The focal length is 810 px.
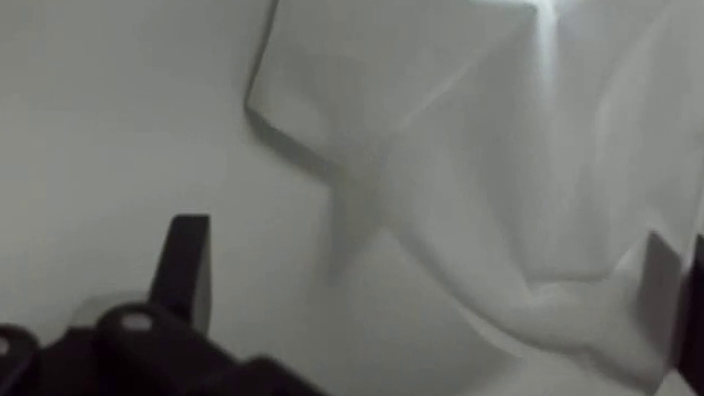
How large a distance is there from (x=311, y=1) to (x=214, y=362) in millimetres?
159

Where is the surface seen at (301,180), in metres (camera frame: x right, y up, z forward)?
(-0.017, 0.006, 0.261)

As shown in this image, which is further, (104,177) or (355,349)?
(355,349)

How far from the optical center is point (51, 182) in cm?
23.7

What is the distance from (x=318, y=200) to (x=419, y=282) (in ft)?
0.158

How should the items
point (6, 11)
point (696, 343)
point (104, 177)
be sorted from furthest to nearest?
1. point (104, 177)
2. point (6, 11)
3. point (696, 343)

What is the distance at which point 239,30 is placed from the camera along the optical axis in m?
0.241

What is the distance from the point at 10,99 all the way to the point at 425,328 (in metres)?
0.159

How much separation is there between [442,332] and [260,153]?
9.5 centimetres

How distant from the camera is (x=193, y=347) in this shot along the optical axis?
0.109 meters

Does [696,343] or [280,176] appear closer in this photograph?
[696,343]

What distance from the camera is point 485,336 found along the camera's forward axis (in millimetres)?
295

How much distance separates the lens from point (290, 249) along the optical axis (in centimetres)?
26.7

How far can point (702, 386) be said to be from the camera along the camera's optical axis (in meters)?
0.146

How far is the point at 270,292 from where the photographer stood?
0.269 metres

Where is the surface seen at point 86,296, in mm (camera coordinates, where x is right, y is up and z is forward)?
(-84, -31, 250)

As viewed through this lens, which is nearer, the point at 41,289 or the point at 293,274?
the point at 41,289

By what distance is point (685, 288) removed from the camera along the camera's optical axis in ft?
0.498

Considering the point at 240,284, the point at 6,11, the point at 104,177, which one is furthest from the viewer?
the point at 240,284

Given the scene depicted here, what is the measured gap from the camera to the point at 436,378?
298mm

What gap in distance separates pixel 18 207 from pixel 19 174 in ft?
0.034

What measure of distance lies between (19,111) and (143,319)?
14.0 cm

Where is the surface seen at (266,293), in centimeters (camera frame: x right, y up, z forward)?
(-2.9, -3.2, 26.9)
